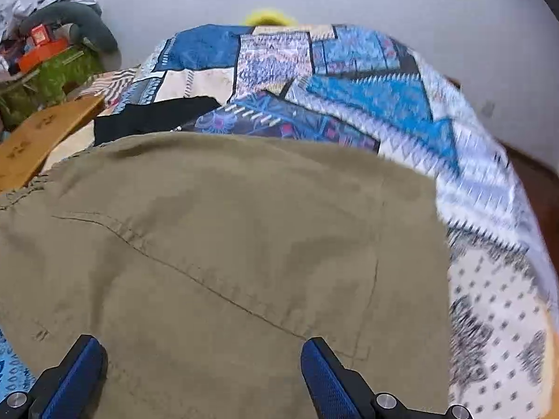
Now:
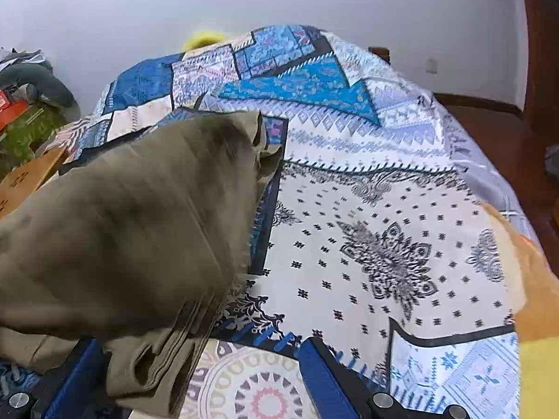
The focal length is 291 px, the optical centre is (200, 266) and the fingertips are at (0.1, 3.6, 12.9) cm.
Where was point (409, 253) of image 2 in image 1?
[471, 332]
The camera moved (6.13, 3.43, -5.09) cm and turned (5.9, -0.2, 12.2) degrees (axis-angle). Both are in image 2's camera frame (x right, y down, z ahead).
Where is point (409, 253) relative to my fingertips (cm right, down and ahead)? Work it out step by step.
Same point in image 1: (471, 332)
Lens distortion: too large to triangulate
Depth ≈ 21.1 cm
Right of the camera ≈ 18.8 cm
Down from the camera ≈ -1.2 cm
From the fingertips = (right, down, depth) - fingertips = (18.8, -1.2, 21.1) - (0.1, 3.6, 12.9) = (18.7, -4.8, 8.2) cm
Would the fingertips close on that exact spot? no
